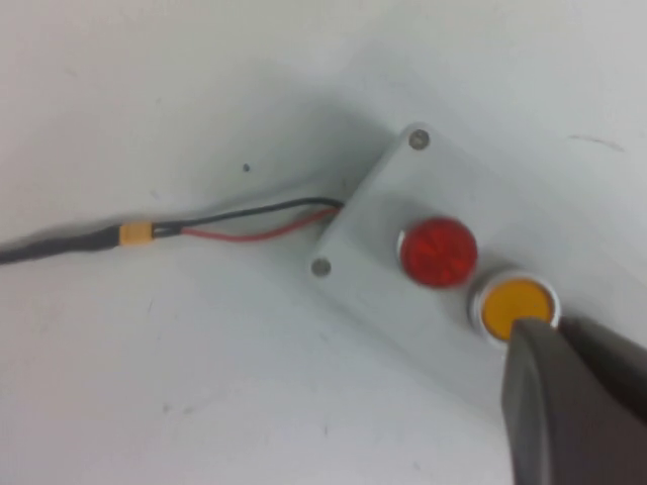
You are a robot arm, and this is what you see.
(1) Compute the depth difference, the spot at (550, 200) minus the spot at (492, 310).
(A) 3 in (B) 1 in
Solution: (A)
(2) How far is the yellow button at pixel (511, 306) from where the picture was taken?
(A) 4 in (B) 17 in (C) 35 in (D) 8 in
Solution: (D)
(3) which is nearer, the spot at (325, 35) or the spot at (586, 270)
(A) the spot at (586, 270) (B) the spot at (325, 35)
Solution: (A)
